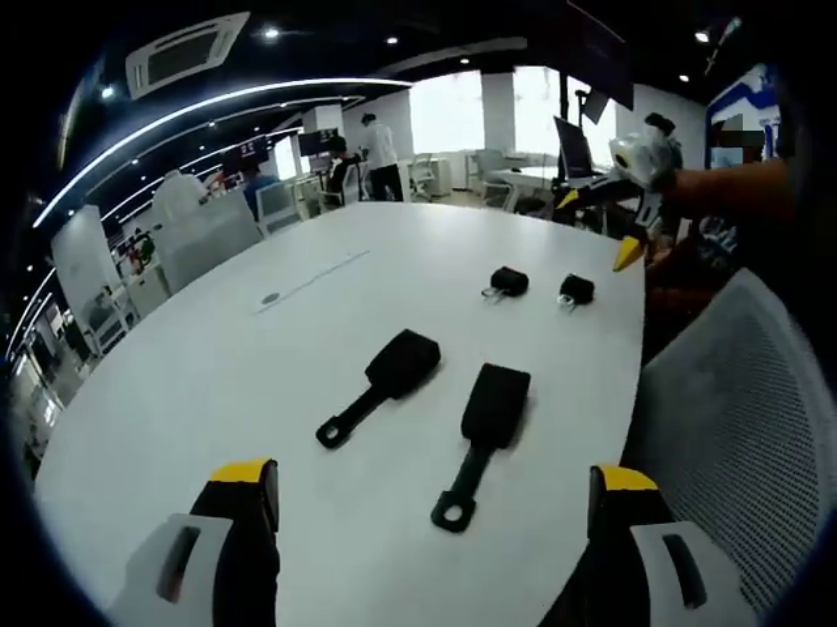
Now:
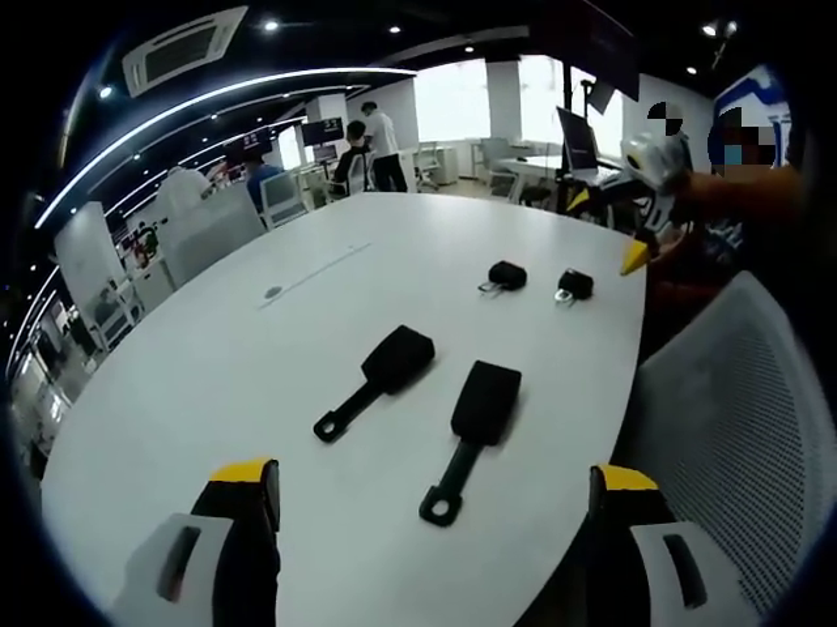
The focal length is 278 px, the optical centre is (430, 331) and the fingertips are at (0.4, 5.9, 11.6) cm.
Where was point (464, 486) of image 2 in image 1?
[476, 490]
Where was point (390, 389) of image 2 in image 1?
[395, 394]
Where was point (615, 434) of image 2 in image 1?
[624, 435]
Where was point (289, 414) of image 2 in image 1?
[290, 419]
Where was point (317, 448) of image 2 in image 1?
[319, 454]
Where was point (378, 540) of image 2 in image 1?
[385, 547]
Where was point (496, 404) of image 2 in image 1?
[506, 406]
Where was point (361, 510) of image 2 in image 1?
[367, 516]
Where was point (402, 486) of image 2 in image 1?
[409, 492]
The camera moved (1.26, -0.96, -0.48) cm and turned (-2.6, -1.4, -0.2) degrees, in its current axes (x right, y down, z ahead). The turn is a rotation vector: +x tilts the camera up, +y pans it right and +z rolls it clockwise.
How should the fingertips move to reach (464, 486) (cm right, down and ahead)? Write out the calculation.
Same point in image 1: (476, 490)
Lens distortion: too large to triangulate
Estimated depth ≈ 20.2 cm
Right of the camera ≈ 2.8 cm
Down from the camera ≈ 12.8 cm
Offset = (right, down, depth) - fingertips = (2.8, 12.8, 20.2) - (0.4, 5.9, 11.6) = (2.4, 6.9, 8.6) cm
Between the fingers? no
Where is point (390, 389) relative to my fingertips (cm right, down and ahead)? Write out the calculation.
Same point in image 1: (395, 394)
Lens distortion: small
With the camera's turn undone = (395, 394) rotated by (2.6, 1.4, 0.2) degrees = (402, 381)
Parallax in x = 402 - 390 = 12 px
Pixels from centre = 402 - 430 = -28 px
Depth = (focal length * move right - pixels from centre * move ahead) / parallax = (278 * 1.26 - (-28) * (-0.48)) / 12 = (350.28 - 13.44) / 12 = 336.84 / 12 = 28.1 cm
Right of the camera ≈ -4.2 cm
Down from the camera ≈ 6.0 cm
Offset = (right, down, depth) - fingertips = (-4.2, 6.0, 28.1) - (0.4, 5.9, 11.6) = (-4.6, 0.1, 16.5) cm
Between the fingers? no
